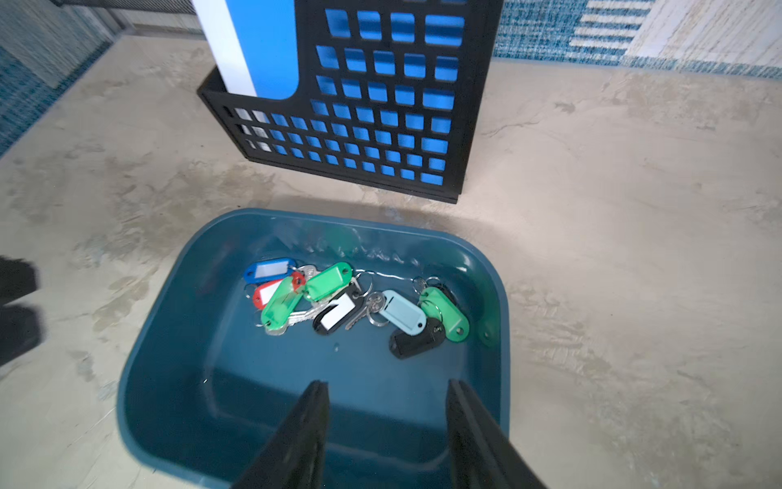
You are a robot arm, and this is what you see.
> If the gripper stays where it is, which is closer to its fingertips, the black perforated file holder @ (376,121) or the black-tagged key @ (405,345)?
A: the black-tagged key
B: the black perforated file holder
A
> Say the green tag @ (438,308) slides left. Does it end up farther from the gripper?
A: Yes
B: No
B
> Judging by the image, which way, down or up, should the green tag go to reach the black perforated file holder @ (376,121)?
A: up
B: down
A
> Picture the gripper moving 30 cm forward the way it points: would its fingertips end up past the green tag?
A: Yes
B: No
A
